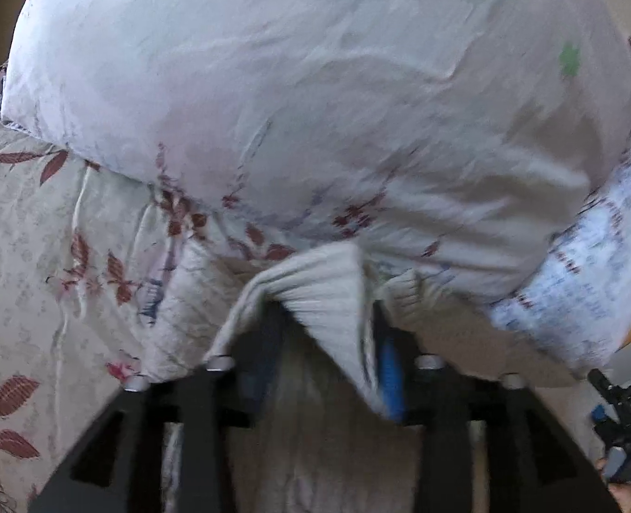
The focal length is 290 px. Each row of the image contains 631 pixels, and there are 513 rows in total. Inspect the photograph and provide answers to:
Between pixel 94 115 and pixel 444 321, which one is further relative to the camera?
pixel 444 321

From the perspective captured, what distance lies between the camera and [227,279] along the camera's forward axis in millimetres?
117

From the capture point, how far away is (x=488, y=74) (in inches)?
3.32

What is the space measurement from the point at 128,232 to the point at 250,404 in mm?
118

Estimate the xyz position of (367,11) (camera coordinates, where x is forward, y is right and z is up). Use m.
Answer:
(0.071, 0.017, 0.085)

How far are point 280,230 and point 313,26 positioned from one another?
0.377 feet

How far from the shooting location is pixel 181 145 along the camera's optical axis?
11.0 centimetres

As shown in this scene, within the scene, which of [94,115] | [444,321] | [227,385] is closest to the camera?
[227,385]

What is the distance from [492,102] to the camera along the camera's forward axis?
0.09 m

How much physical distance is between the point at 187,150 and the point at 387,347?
11.3 centimetres

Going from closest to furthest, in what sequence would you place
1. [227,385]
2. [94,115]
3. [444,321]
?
1. [227,385]
2. [94,115]
3. [444,321]

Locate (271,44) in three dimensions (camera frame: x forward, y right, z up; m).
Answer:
(0.079, -0.016, 0.074)

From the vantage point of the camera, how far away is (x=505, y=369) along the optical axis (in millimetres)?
217

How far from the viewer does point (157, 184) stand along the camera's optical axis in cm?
14.0

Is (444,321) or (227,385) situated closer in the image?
(227,385)

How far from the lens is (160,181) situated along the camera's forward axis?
0.448ft

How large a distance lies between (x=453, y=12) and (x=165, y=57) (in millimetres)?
112

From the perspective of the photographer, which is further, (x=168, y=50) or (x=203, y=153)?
(x=203, y=153)

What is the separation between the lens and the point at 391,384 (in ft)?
0.24

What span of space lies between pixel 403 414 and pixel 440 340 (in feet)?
0.52

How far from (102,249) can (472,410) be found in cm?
17.1

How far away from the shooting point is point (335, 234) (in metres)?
0.16

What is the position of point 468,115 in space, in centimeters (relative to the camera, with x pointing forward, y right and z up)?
(9.7, 6.4, 5.9)
